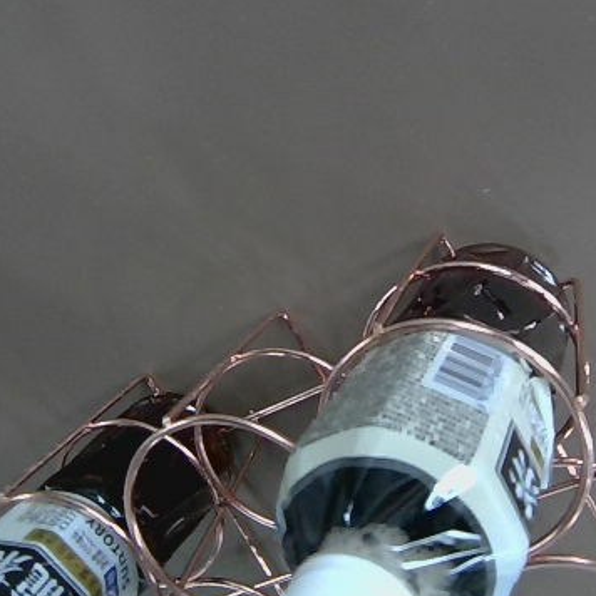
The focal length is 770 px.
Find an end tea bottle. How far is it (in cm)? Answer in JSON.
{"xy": [416, 479], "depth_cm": 17.6}
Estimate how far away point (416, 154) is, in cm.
33.3
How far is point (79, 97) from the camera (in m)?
0.35
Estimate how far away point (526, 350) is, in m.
0.23
